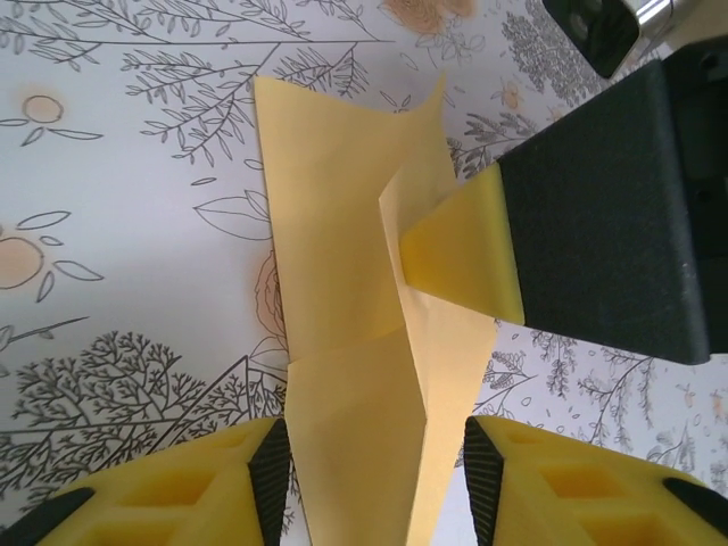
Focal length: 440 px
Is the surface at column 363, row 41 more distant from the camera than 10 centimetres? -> Yes
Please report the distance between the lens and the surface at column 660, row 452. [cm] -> 23
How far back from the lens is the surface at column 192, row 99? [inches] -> 5
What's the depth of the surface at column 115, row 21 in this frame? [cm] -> 13
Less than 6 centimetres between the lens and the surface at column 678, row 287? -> No
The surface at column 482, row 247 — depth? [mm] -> 98
